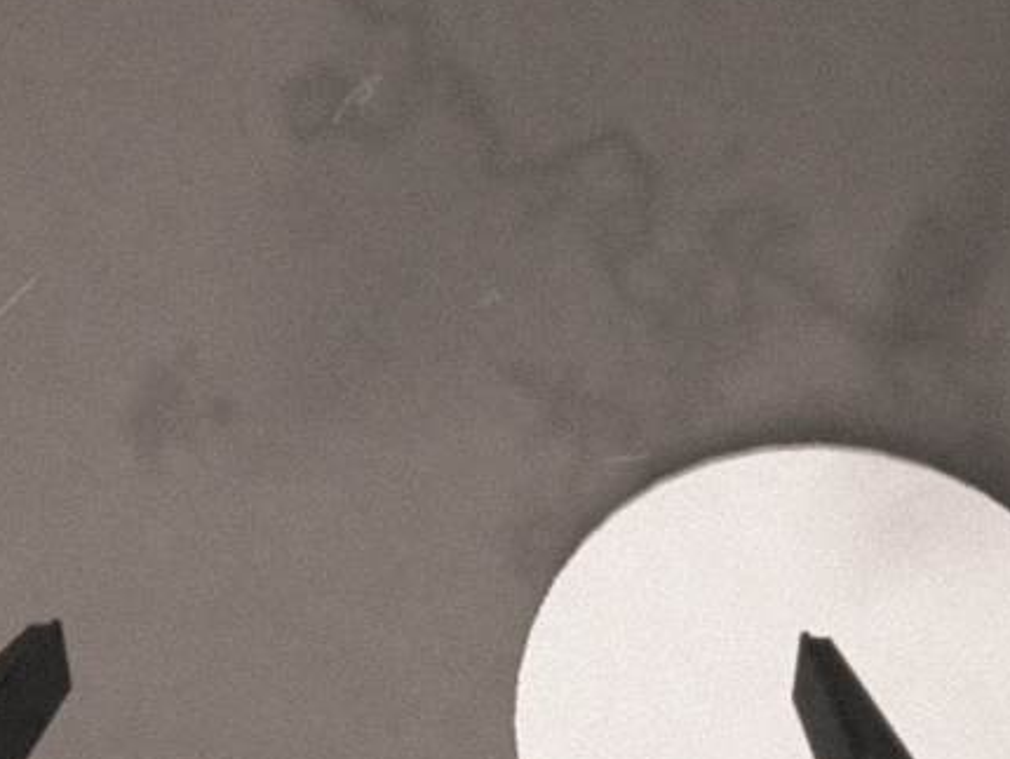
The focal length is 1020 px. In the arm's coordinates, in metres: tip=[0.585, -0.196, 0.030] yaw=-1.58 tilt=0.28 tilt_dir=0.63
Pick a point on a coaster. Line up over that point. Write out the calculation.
Coaster: at (705, 663)
Going straight down, the gripper lands at: (478, 579)
Error right in the picture ≈ 0.034 m
Error up in the picture ≈ -0.009 m
Picture right, in the arm's axes = (cos(yaw), sin(yaw)) = (cos(-1.58), sin(-1.58)) = (-0.009, -1.000)
Picture up, in the arm's axes = (-sin(yaw), cos(yaw)) = (1.000, -0.009)
Move = error right × picture right + error up × picture up = 0.034 × (-0.009, -1.000) + (-0.009) × (1.000, -0.009) = (-0.009, -0.034) m
Goal = tip + move = (0.585, -0.196) + (-0.009, -0.034) = (0.576, -0.230) m
Distance to move = √((-0.009)² + (-0.034)²) = 0.035 m
Lined up to begin with (within 0.02 m)? 0.035 ≥ 0.02, so no
